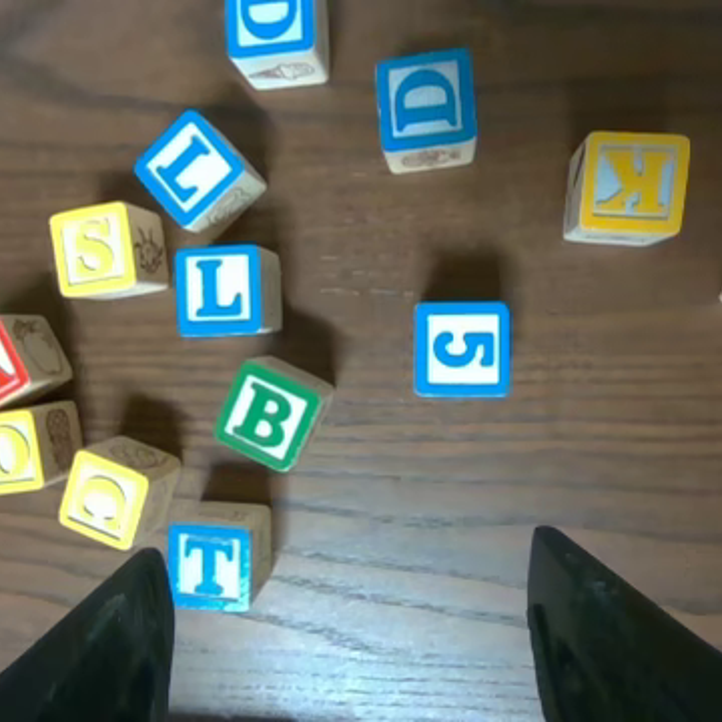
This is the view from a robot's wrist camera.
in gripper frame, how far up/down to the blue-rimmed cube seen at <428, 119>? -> 5.4 cm up
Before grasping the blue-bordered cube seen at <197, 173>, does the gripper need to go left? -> yes
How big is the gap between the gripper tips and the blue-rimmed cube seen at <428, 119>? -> 16.1 cm
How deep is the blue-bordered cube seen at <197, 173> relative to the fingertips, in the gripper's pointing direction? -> 15.6 cm
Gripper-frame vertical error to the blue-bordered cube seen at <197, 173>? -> 3.6 cm up
